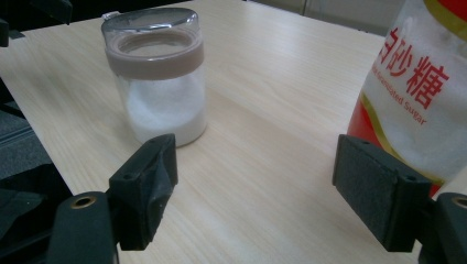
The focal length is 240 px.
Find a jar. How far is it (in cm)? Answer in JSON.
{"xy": [160, 76], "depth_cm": 18.1}
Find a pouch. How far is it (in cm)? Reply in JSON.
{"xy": [424, 94], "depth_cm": 12.7}
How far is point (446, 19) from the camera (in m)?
0.115
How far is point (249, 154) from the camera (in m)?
0.231
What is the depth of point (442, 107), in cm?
12.0
